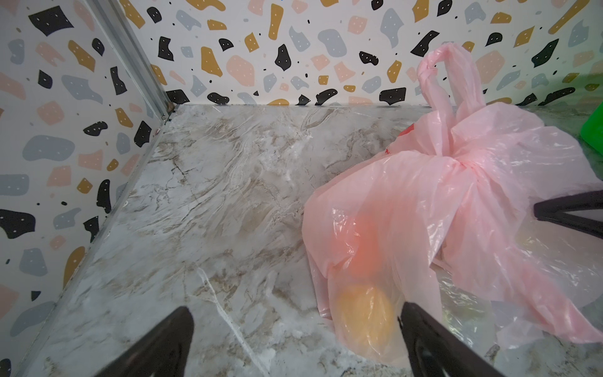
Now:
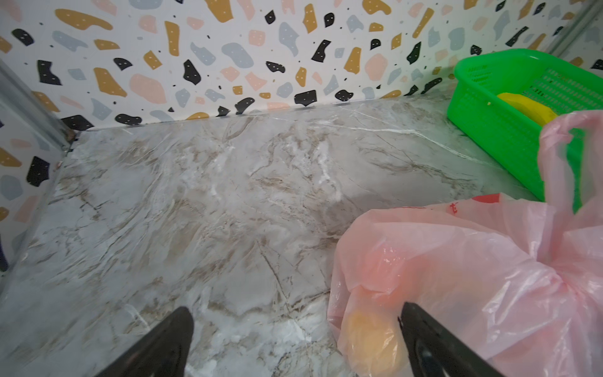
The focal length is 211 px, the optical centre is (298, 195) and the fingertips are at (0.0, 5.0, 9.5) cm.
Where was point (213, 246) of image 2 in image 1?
[283, 231]
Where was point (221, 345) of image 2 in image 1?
[282, 336]
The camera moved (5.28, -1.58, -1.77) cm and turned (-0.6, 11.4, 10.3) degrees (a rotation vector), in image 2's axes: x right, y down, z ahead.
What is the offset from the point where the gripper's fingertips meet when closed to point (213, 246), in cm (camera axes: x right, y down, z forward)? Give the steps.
In image 1: (283, 231)
Lens distortion: small
Without the rotation = (283, 231) rotated by (0.6, -11.4, -10.3) degrees = (247, 236)
Shift in x = 247 - 213 = 34 px
Pixels from centre = 247 - 298 = -51 px
Depth = (focal length * move right - pixels from centre * move ahead) / shift = (211 * 5.28 - (-51) * (-1.77)) / 34 = (1114.08 - 90.27) / 34 = 1023.81 / 34 = 30.1 cm
Right of the camera ~ -12.0 cm
Down from the camera ~ 6.7 cm
Offset = (right, down, depth) - fingertips = (-12.0, 6.7, 30.1) - (0.0, 5.0, 9.5) = (-12.0, 1.7, 20.6) cm
Would closing now pinch that exact spot? no
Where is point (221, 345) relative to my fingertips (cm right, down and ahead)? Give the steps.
In image 1: (282, 336)
Lens distortion: small
Without the rotation = (282, 336) rotated by (0.6, -11.4, -10.3) degrees = (265, 340)
Shift in x = 265 - 221 = 44 px
Pixels from centre = 265 - 298 = -33 px
Depth = (focal length * move right - pixels from centre * move ahead) / shift = (211 * 5.28 - (-33) * (-1.77)) / 44 = (1114.08 - 58.41) / 44 = 1055.67 / 44 = 24.0 cm
Right of the camera ~ -8.7 cm
Down from the camera ~ 15.9 cm
Offset = (right, down, depth) - fingertips = (-8.7, 15.9, 24.0) - (0.0, 5.0, 9.5) = (-8.7, 10.9, 14.5) cm
Would closing now pinch that exact spot? no
